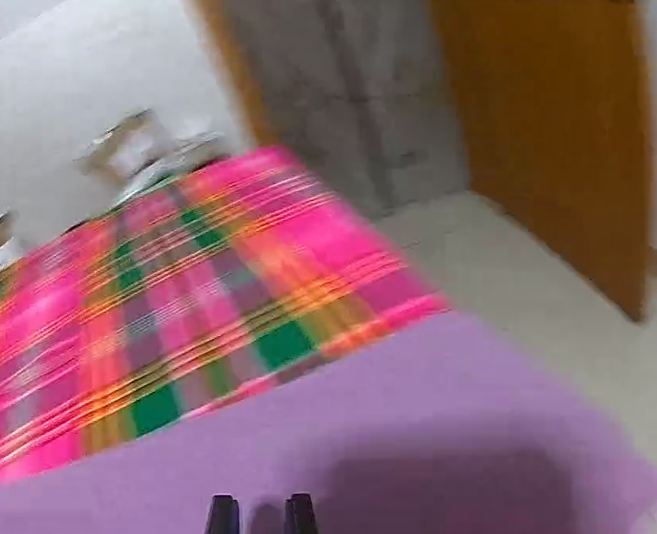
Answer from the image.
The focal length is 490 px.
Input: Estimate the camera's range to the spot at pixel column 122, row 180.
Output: 48.4in
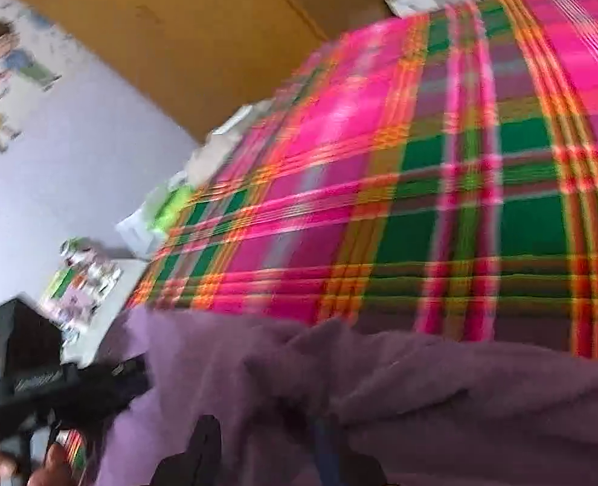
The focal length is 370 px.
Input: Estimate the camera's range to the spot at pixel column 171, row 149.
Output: 56.7in
